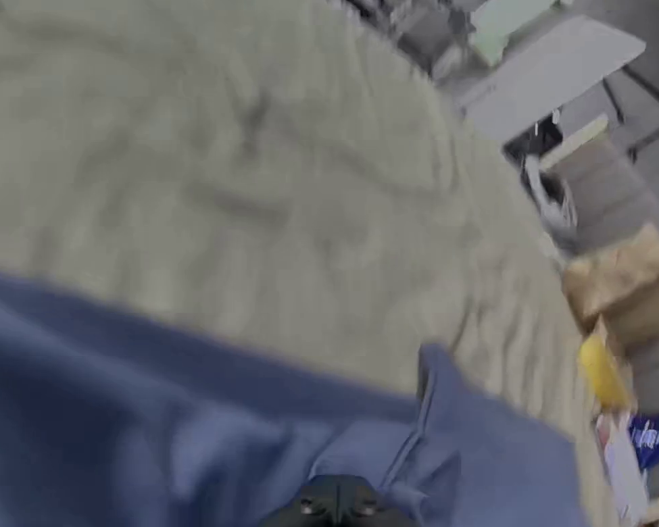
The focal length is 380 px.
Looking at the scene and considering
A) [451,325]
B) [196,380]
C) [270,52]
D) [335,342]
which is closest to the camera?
[196,380]

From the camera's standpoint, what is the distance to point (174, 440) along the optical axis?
106 mm

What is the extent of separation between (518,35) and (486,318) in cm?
431.2

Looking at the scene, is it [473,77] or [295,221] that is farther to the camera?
[473,77]

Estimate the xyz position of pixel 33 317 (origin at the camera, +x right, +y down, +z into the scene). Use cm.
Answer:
(-8.7, 1.3, 9.1)

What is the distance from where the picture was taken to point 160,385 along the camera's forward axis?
4.40 inches

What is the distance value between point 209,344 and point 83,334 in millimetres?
44

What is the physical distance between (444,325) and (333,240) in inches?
3.81

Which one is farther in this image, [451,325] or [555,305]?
[555,305]

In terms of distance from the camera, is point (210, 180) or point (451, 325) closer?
point (210, 180)

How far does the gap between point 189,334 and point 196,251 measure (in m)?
0.035

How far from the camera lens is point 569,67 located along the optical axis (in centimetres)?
244.1

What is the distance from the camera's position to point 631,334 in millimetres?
653

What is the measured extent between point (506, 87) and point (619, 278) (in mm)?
3118

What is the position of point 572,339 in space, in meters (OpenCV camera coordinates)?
(0.384, 0.111, 0.520)

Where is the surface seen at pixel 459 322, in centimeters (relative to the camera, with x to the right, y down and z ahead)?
(9.4, 4.1, 26.3)

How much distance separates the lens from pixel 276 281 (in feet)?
0.538

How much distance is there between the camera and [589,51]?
7.670ft

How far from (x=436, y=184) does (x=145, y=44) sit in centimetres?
30.8

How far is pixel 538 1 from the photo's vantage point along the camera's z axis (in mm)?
2993

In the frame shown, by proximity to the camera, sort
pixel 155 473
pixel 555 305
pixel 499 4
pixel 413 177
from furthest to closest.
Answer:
pixel 499 4 > pixel 555 305 > pixel 413 177 > pixel 155 473

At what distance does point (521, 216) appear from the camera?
0.693 m

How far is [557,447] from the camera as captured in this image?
25.8 cm
